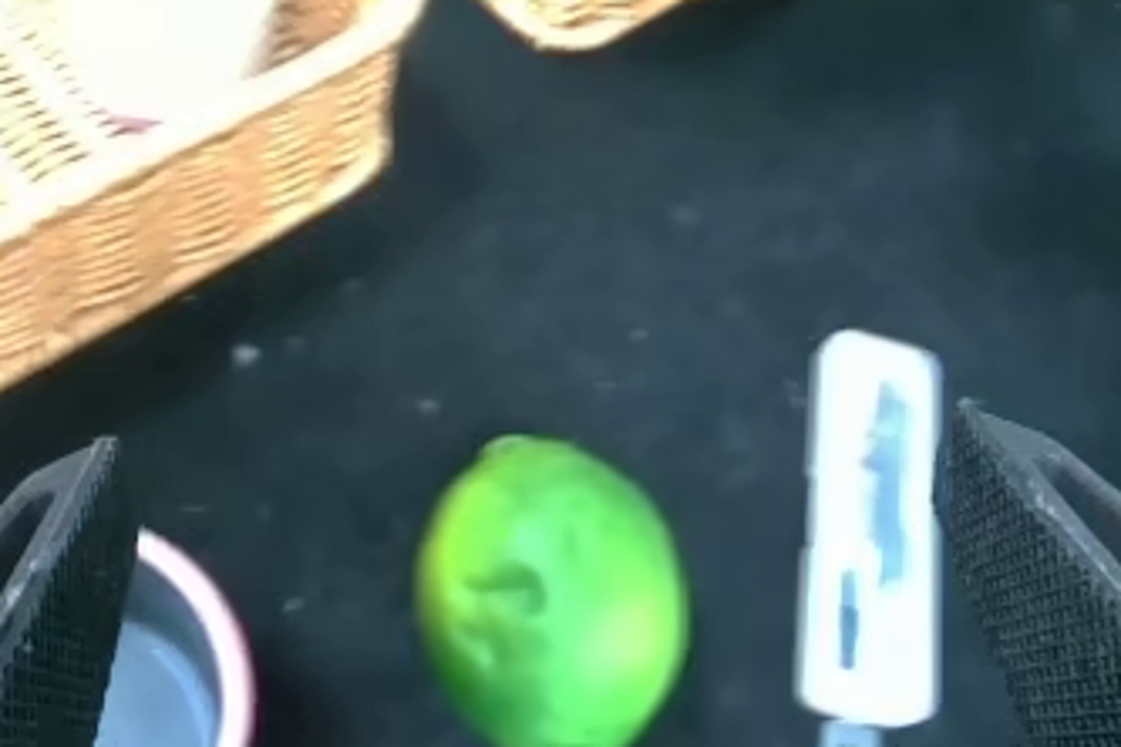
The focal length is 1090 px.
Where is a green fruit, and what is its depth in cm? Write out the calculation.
Position in the image: (547, 566)
Edges: (443, 505), (659, 703)
Size in pixels = √((659 − 443)² + (703 − 505)²) = 293 px
Actual size ≈ 7.0 cm
Depth = focal length × actual size / size in pixels = 1090 × 7.0 / 293 = 26.0 cm
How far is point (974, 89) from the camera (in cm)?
43.1
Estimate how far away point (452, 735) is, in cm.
29.2
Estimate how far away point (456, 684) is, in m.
0.265
